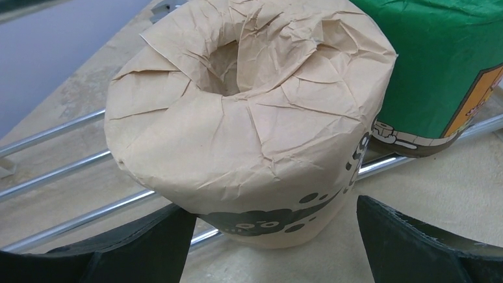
Robot, how far forward along the gripper's pointing direction is the green roll near (458, 19) from your fingertips? (in millimetres) Digits only. 19
how far do the fingers have to go forward to get to the low silver rod near (10, 149)
(in millimetres) Digits only. 124
To get my fingers lined up with the green roll near (458, 19), which way and how far do I move sideways? (in millimetres) Digits only. Positive means right. 69
Must the end effector translate rightward to align with the low silver rod near (10, 149)? no
